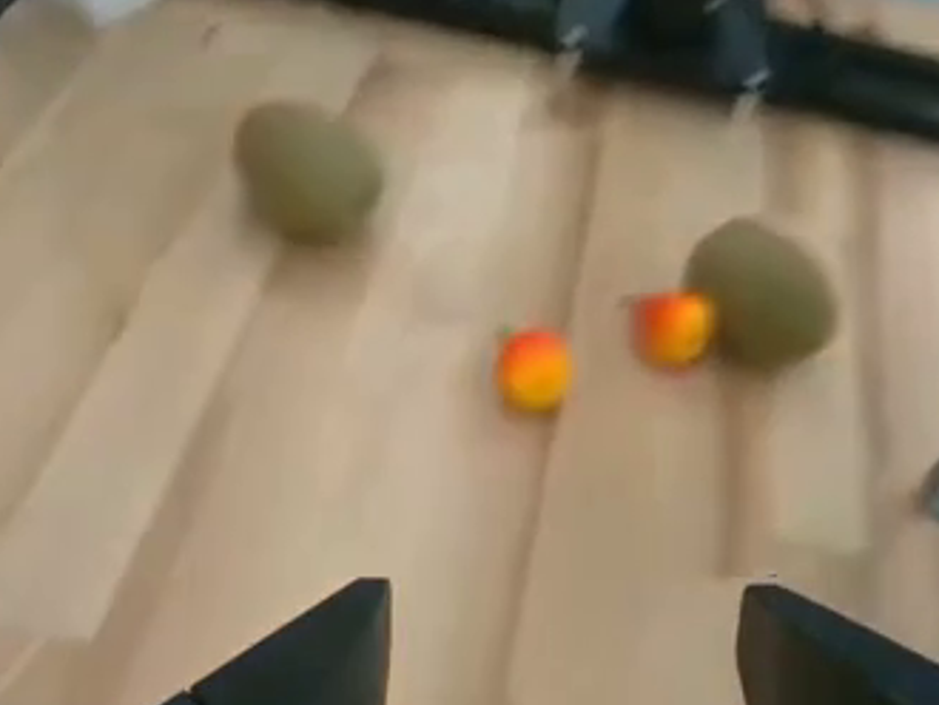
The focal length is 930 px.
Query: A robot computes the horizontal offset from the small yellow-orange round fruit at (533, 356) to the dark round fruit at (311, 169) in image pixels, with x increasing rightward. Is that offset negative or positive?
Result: Negative.
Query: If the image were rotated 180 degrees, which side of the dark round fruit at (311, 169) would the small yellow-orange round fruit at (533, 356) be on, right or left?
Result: Left.
